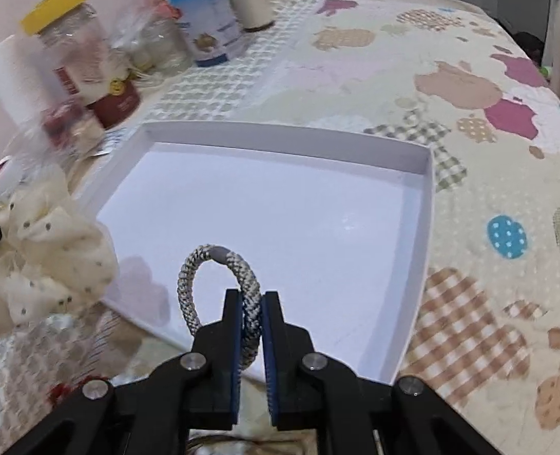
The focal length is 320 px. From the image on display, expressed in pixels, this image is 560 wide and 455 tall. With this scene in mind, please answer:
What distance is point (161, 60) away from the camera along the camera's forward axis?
1.671 feet

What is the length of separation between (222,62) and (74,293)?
1.558 ft

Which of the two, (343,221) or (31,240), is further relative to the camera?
(343,221)

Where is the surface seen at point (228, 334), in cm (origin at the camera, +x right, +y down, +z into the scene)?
(-1.5, 3.2, 8.9)

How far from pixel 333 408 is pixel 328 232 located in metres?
0.196

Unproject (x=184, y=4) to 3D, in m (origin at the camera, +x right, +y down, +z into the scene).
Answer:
(-0.145, -0.360, 0.396)

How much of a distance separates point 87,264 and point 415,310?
190 millimetres

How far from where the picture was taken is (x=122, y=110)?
0.450 meters

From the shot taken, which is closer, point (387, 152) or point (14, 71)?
point (387, 152)

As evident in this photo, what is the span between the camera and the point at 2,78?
0.299 m

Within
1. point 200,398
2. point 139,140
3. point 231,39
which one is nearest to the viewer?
point 200,398

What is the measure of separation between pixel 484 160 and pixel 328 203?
17.1cm

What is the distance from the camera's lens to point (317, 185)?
0.918ft

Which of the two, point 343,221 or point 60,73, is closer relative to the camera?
point 343,221

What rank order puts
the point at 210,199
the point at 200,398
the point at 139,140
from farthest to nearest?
the point at 139,140 > the point at 210,199 > the point at 200,398

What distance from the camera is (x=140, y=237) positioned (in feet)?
0.941

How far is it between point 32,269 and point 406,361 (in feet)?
0.788

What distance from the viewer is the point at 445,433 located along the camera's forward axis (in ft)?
0.164

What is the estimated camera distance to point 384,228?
242 millimetres

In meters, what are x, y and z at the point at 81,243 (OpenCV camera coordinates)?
(-0.111, 0.010, 0.152)

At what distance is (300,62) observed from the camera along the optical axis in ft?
1.424

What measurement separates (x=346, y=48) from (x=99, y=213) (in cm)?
43.3

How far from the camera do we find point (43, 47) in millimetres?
330
